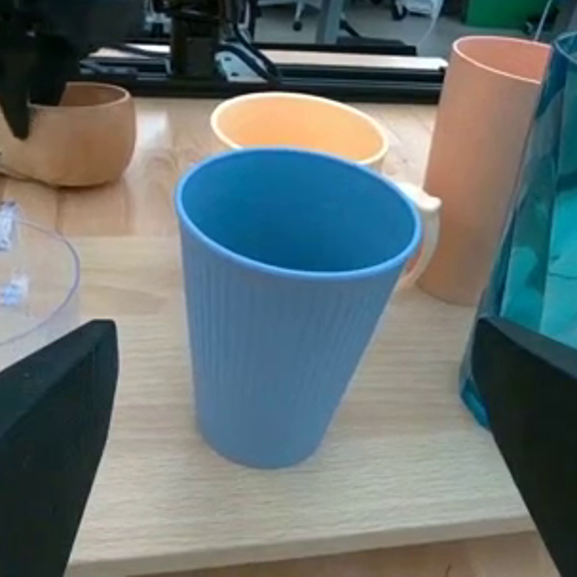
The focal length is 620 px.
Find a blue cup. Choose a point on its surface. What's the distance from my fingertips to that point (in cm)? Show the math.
Where the fingertips would meet: pixel (295, 342), depth ≈ 10.9 cm
Blue cup: pixel (300, 226), depth ≈ 24.8 cm
Forward = object depth - fingertip depth = 24.8 - 10.9 = 13.9 cm
Right of the fingertips ≈ 1.6 cm
Down from the fingertips ≈ -2.3 cm
Straight-line distance = sqrt(forward^2 + right^2 + down^2) = sqrt(13.9^2 + 1.6^2 + (-2.3)^2) = 14.2 cm
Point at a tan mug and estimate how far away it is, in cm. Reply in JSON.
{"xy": [73, 152], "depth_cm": 46.4}
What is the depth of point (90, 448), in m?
0.092
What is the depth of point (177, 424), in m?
0.256
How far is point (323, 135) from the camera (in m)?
0.326
